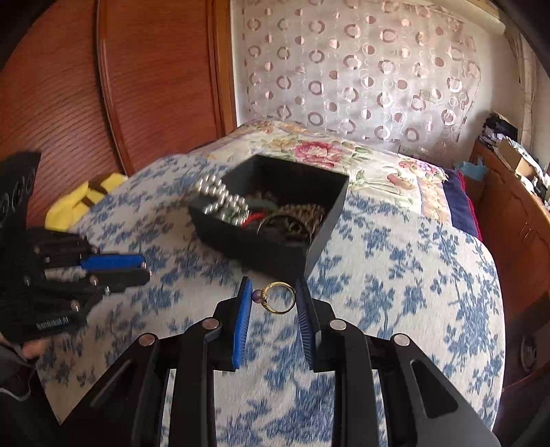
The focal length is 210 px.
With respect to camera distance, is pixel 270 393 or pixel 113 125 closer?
pixel 270 393

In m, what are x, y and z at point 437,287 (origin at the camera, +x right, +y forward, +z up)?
(0.180, 0.175, -0.061)

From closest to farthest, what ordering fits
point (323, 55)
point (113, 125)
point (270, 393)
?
point (270, 393) < point (113, 125) < point (323, 55)

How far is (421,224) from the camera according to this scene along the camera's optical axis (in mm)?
245

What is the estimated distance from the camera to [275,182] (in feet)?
0.894

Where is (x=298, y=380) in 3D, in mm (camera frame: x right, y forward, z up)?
(18, 131, -113)

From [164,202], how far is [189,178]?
0.071 metres

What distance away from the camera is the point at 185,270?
0.684 ft

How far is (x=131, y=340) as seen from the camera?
14.7 centimetres

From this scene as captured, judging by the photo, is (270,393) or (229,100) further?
(229,100)

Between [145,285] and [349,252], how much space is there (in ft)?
0.736

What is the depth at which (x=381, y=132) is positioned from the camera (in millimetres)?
1632

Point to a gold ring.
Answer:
[279, 297]

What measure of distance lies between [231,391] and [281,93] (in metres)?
2.246

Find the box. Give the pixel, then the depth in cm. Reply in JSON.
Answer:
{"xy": [320, 234], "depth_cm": 16.8}

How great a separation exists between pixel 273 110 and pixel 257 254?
2.189m

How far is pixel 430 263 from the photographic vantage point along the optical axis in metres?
0.198

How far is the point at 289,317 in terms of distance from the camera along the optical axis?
17.1cm

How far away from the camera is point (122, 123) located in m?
0.649
